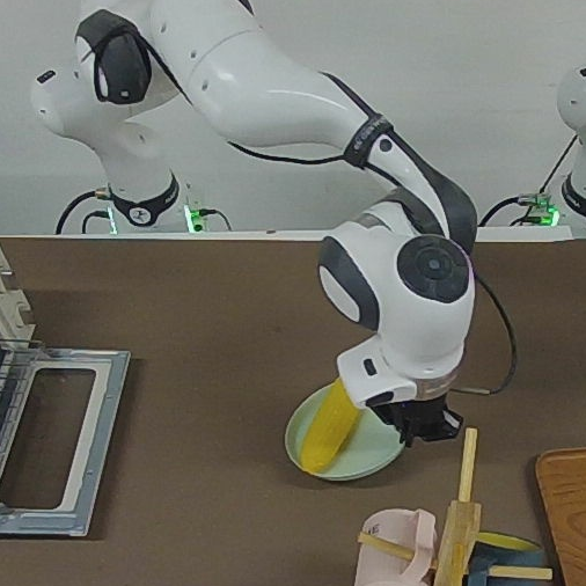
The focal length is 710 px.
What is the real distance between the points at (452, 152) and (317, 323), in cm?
92.7
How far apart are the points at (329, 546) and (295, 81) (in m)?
0.56
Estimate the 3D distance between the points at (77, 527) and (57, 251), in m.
0.54
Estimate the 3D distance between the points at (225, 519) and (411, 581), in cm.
34.8
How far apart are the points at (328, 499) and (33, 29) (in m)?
1.28
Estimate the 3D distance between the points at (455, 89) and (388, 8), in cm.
25.4
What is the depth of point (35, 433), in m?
1.00
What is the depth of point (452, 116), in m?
1.76
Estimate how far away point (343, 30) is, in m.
1.57
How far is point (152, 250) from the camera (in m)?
1.22
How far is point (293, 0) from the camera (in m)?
1.51
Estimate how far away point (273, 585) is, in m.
0.89
